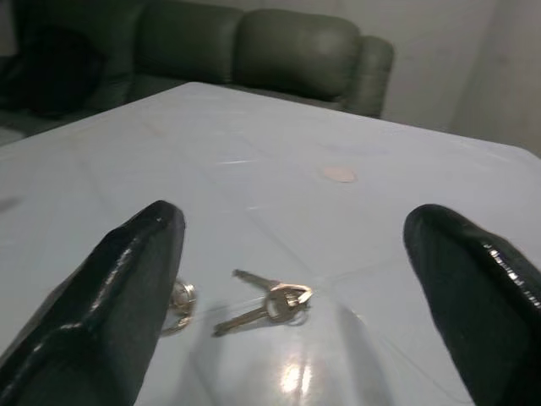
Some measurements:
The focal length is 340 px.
What's the spatial distance between the point at (168, 133) and the point at (267, 142)?
[A] 0.302 m
[B] 0.147 m
[C] 0.433 m
[D] 0.211 m
Answer: B
What's the spatial distance between the point at (166, 135) and the point at (63, 154)?
[A] 0.137 m
[B] 0.067 m
[C] 0.576 m
[D] 0.281 m
Answer: A
What's the spatial distance between the point at (412, 131) and the point at (281, 240)?
[A] 0.654 m
[B] 0.437 m
[C] 1.468 m
[D] 0.980 m
Answer: A
I'd like the distance from the camera to the point at (412, 131).
[A] 1.450 m
[B] 0.472 m
[C] 0.827 m
Answer: C
Does the point at (267, 142) lie beyond 0.4 m of the camera?
[A] Yes
[B] No
Answer: A
